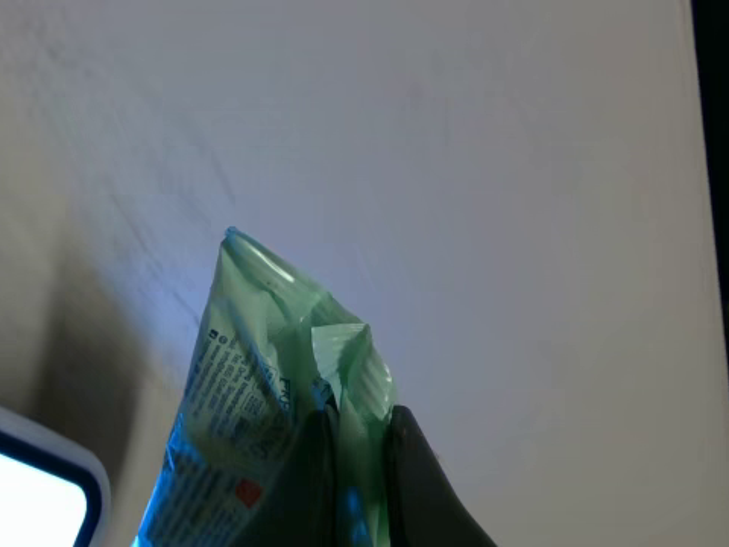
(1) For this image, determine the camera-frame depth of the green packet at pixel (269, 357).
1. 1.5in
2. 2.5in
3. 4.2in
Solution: 3
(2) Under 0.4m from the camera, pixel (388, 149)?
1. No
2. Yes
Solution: 2
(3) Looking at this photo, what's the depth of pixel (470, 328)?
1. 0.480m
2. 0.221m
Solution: 2
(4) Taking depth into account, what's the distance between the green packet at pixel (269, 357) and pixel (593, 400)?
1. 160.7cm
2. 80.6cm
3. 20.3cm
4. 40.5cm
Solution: 3
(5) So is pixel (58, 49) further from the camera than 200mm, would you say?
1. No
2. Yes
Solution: 1
